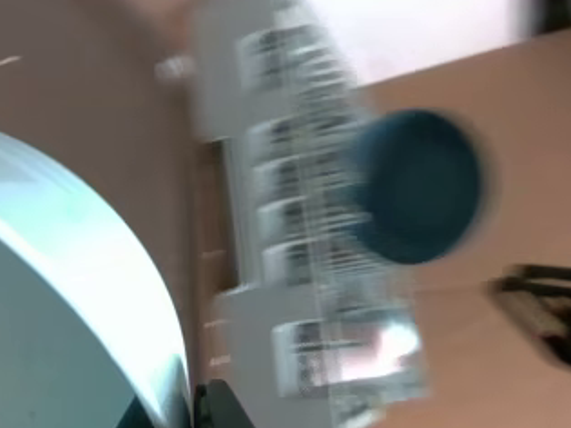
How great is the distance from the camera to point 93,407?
11.5 centimetres

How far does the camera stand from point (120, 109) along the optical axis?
447mm

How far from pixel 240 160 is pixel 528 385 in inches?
28.16

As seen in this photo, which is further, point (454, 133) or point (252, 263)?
point (454, 133)

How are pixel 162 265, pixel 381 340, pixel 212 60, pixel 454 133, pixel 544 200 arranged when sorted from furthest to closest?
pixel 544 200 > pixel 454 133 > pixel 381 340 > pixel 212 60 > pixel 162 265

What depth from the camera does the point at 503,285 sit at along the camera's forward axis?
53.9 centimetres

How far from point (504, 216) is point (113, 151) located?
0.834 meters

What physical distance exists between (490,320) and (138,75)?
0.804 meters

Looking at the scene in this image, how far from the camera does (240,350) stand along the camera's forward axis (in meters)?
0.533

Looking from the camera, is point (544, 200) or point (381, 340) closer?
point (381, 340)

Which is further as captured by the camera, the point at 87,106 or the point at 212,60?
the point at 212,60

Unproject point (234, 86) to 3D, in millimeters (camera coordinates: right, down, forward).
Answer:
(-52, -127, 585)

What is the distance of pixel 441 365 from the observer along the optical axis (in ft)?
3.547

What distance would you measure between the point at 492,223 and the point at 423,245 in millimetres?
368

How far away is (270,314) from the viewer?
0.533 m

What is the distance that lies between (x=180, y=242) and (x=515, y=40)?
0.876 metres

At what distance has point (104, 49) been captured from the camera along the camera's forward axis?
0.440 m

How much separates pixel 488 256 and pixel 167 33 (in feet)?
2.433

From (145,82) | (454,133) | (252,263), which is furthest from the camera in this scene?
(454,133)

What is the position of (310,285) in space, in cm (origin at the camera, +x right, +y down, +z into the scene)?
(2.0, 6.3, 53.1)

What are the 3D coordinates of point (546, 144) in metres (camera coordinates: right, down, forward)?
(0.439, -0.121, 1.090)

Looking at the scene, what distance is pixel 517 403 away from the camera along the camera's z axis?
3.393 ft

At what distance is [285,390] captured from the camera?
20.37 inches
